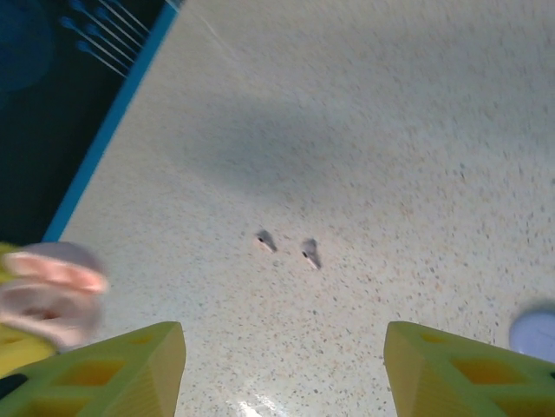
For avoiding the lid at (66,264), which lateral direction is correct for the gripper?
right
Is the pink charging case at (50,301) at a distance of more than 8 cm from the gripper's fingertips, in a straight line?
yep
Would the gripper fingertips undershoot the lid given a forward move of 2.7 cm?
yep
